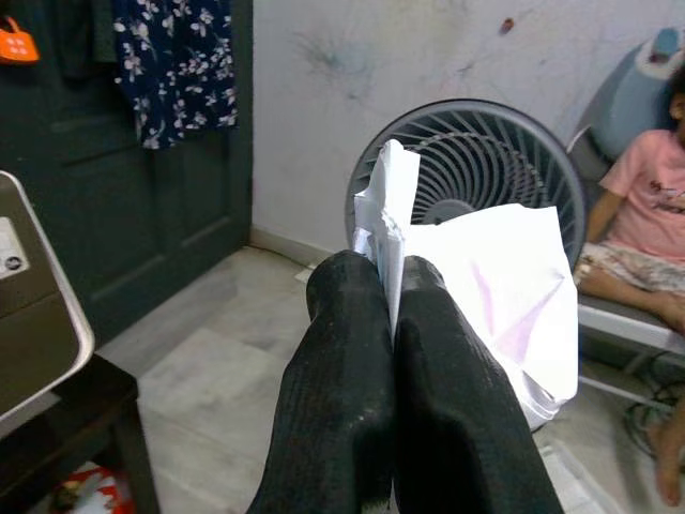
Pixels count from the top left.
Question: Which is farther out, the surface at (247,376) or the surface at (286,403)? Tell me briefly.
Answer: The surface at (247,376) is further away.

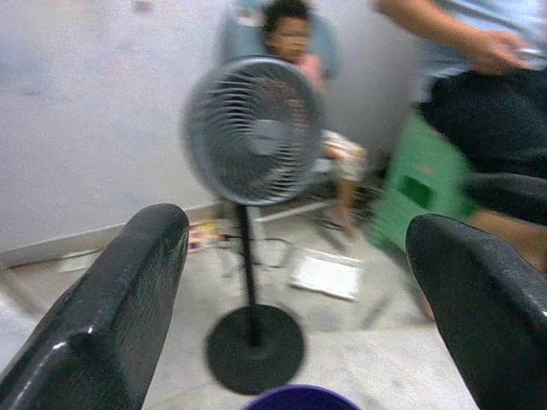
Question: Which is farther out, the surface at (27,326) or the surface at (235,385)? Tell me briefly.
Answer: The surface at (235,385) is further away.

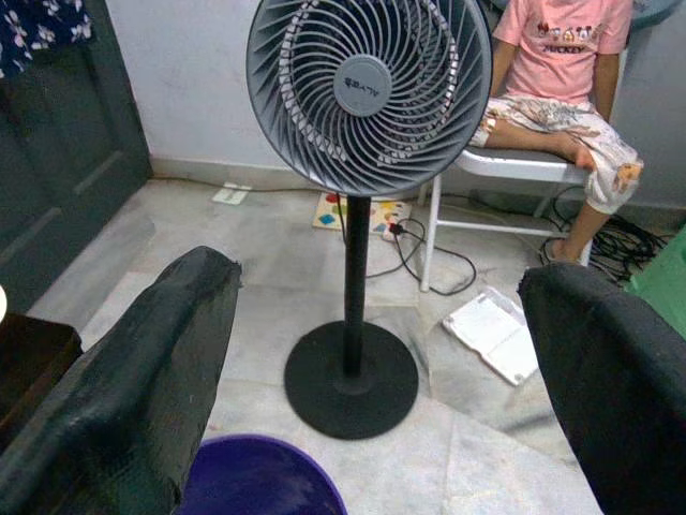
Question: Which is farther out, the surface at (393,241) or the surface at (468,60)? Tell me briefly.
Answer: The surface at (393,241) is further away.

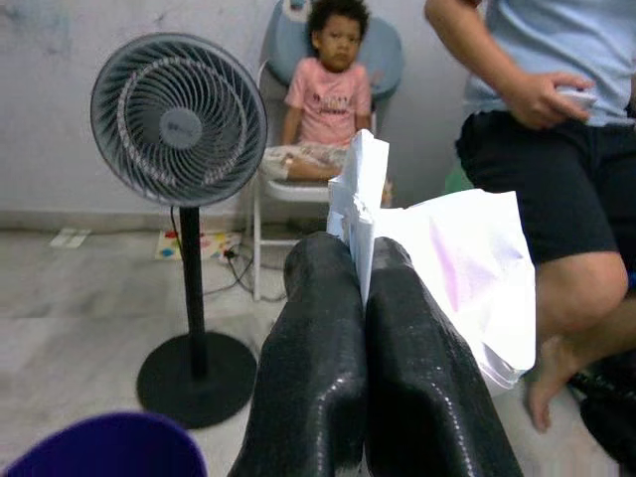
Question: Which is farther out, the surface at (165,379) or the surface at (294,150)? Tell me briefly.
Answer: The surface at (294,150) is further away.

